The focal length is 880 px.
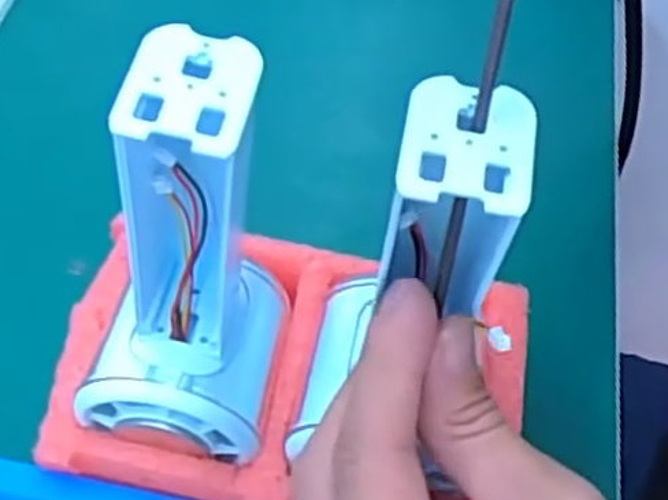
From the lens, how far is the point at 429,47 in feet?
1.409

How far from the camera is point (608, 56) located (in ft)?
1.189

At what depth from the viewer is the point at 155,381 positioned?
0.243 metres

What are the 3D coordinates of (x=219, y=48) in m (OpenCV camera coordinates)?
(-0.024, -0.042, 0.185)

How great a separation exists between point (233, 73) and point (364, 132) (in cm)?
21.3

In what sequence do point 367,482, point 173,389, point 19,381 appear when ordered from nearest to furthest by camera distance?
point 367,482 → point 173,389 → point 19,381

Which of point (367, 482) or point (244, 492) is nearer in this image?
point (367, 482)

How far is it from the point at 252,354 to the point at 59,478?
7.2 centimetres

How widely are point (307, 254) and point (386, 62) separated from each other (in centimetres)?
15.1

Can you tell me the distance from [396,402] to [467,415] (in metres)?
0.022

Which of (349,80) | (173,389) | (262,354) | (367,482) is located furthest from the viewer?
(349,80)

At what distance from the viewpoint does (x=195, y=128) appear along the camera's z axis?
0.174 metres

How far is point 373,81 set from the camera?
16.20 inches

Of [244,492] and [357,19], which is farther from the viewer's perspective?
[357,19]

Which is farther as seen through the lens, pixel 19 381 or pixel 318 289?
pixel 19 381

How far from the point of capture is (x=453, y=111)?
18.1 cm

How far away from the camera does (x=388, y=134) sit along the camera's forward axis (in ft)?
1.283

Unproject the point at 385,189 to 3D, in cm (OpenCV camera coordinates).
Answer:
(2.2, -2.5, 37.2)

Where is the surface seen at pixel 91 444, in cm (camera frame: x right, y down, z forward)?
(-7.3, 5.8, 26.0)

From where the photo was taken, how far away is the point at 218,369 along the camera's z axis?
0.822ft

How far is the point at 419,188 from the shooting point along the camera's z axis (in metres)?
0.170

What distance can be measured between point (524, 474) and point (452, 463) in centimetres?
1.6

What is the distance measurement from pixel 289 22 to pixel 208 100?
0.897 feet
